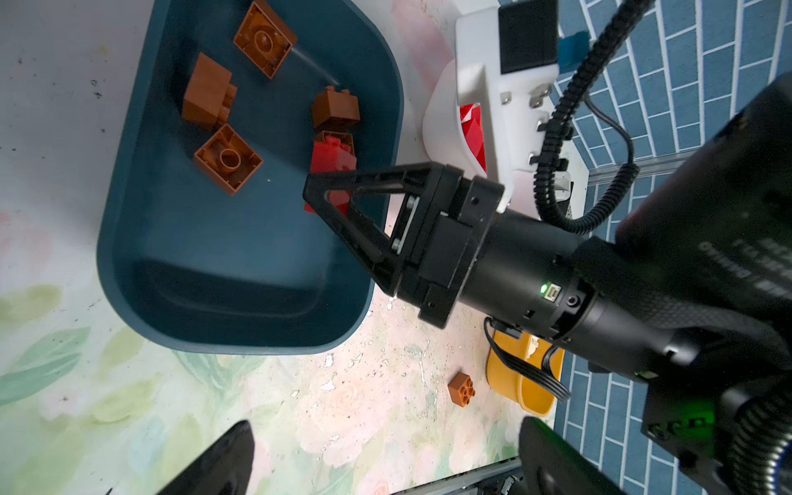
how far is the hand from the brown bricks at pixel (x=227, y=159) at the finger tips
Tell me briefly.

Around 202 millimeters to the brown bricks at pixel (x=227, y=159).

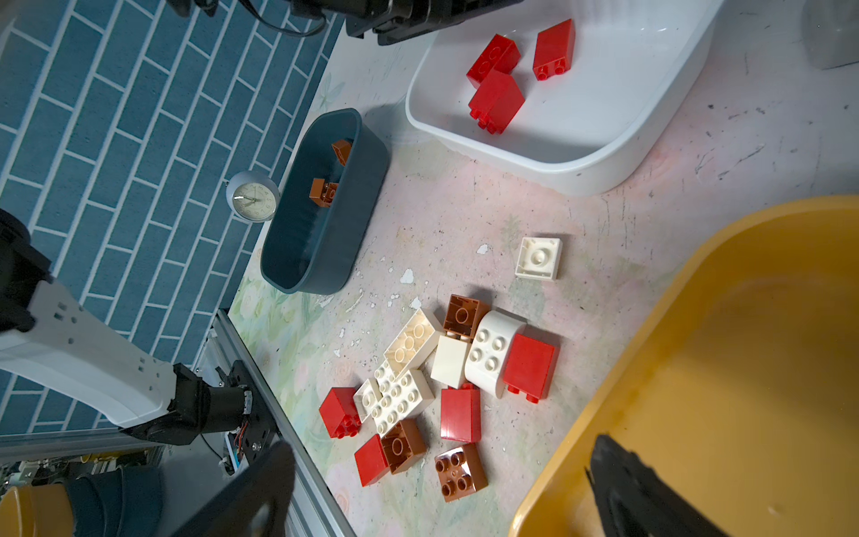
how far is the hand from the yellow tub at pixel (x=743, y=348) at the finger tips
Tell me briefly.

Around 193 millimeters to the yellow tub at pixel (x=743, y=348).

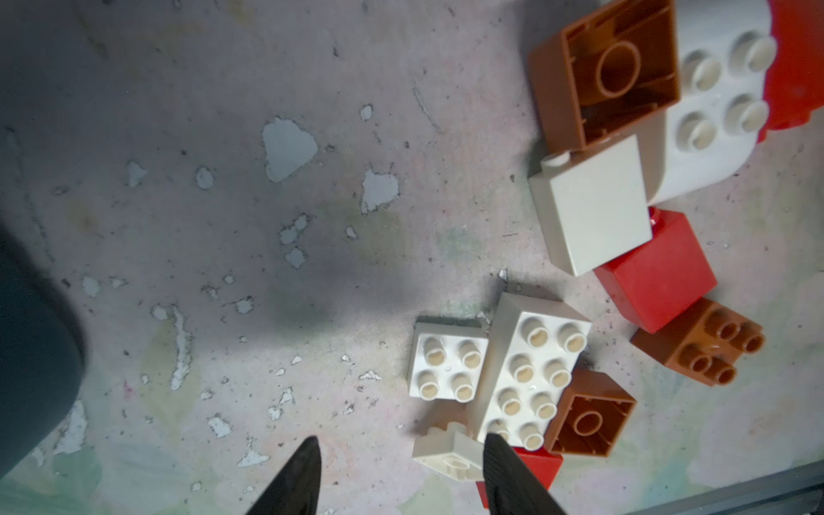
how far is the hand from the small white brick at pixel (x=445, y=453) at the finger tips
Tell me briefly.

Around 47 millimeters to the small white brick at pixel (x=445, y=453).

